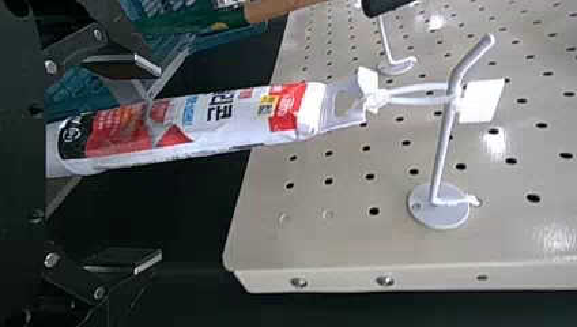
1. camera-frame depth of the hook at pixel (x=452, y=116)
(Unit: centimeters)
12.4
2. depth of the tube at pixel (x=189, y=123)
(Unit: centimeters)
13.5
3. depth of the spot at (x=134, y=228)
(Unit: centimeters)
27.8
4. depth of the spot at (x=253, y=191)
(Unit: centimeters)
22.5
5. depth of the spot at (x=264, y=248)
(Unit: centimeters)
18.7
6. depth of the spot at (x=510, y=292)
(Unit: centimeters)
16.8
